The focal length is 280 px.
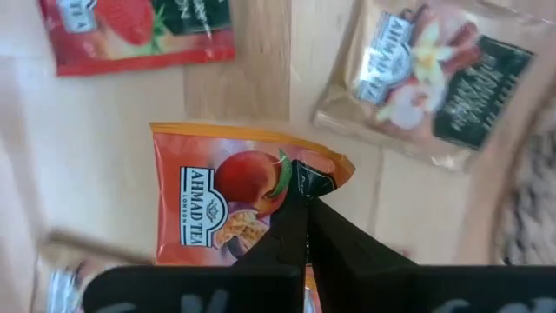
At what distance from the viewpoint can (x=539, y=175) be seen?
12.6cm

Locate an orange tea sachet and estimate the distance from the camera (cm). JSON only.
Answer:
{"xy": [231, 209], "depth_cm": 10.4}

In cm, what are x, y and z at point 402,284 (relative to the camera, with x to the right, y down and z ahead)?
(1.7, 1.7, 3.9)

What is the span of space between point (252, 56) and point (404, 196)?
0.312 feet

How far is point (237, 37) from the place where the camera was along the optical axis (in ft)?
0.379

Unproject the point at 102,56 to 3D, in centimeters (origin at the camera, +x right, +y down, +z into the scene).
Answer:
(-7.3, -4.2, 11.6)

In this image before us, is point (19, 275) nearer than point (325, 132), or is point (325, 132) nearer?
point (325, 132)

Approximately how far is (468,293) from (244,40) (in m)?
0.110

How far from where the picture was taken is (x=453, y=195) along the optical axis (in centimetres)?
13.5

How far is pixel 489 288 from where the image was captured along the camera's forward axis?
36 millimetres

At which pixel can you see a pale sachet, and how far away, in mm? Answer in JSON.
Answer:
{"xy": [426, 78], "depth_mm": 114}

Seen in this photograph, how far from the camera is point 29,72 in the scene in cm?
12.1

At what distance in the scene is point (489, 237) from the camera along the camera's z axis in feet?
0.461

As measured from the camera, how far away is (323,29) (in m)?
0.114

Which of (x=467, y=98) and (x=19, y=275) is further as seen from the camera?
(x=19, y=275)

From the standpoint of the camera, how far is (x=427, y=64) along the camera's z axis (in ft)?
0.370

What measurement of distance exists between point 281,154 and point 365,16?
0.206 feet

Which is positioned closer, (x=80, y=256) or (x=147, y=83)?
(x=147, y=83)

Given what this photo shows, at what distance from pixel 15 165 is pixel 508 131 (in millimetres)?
230
